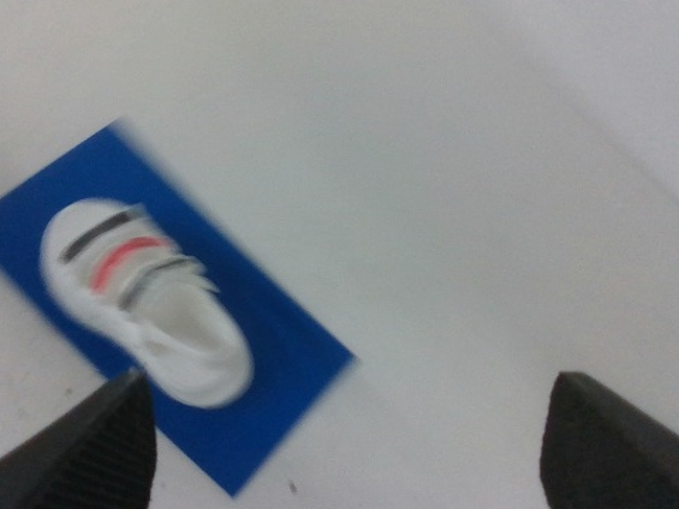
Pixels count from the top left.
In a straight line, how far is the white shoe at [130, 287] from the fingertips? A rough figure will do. around 9 in
